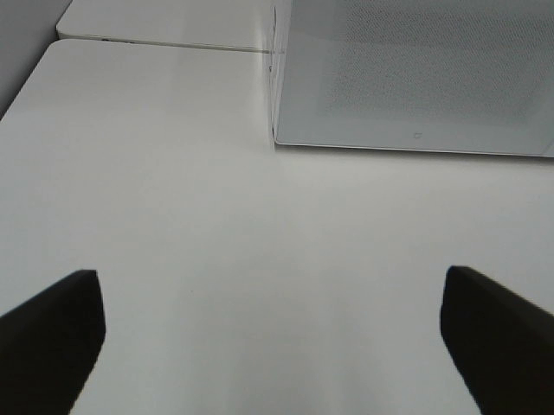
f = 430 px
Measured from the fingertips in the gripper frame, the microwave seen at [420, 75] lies 5.8 inches right, 1.0 inches up and 13.1 inches forward.
